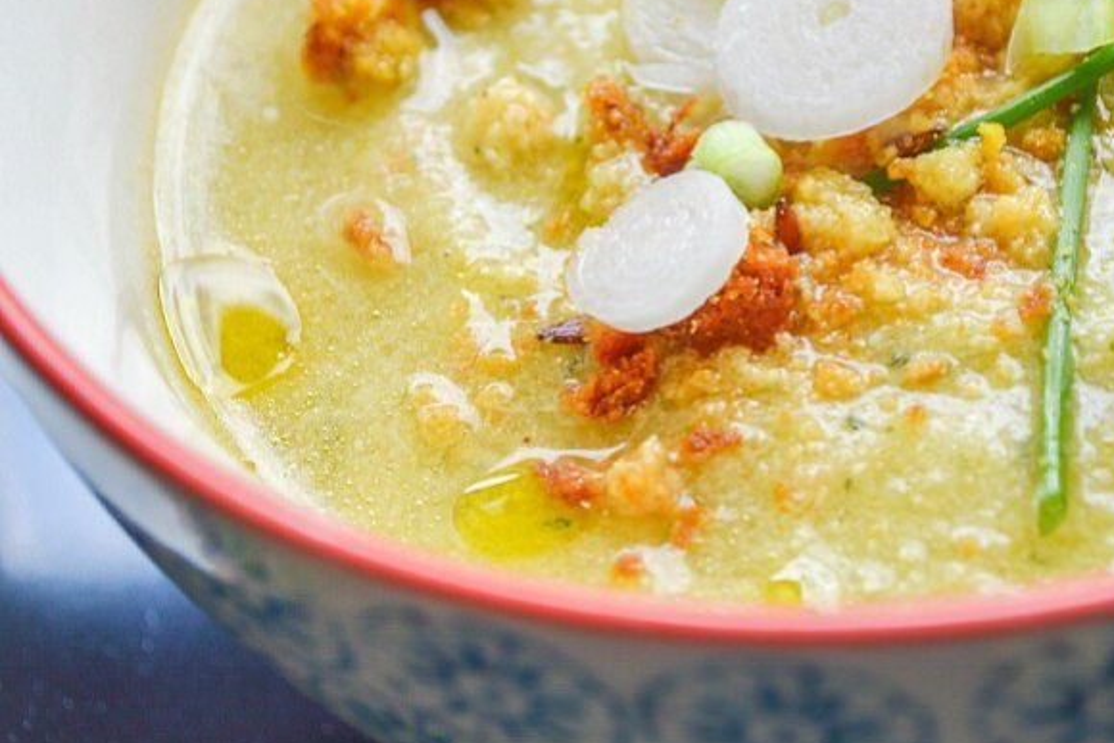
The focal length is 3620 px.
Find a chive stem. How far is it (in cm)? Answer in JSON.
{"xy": [1063, 321], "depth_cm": 24.6}
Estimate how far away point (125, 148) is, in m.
0.27
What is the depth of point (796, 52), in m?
0.26
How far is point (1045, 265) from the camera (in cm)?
25.2
